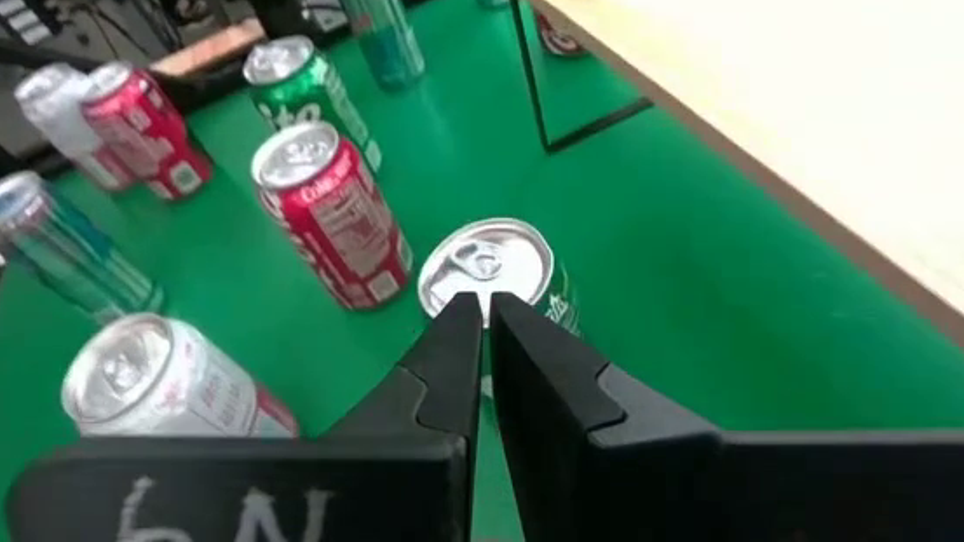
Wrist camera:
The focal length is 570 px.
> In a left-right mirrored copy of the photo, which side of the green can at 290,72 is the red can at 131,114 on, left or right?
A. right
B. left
A.
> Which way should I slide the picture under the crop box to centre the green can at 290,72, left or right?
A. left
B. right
B.
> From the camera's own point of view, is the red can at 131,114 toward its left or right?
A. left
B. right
A.
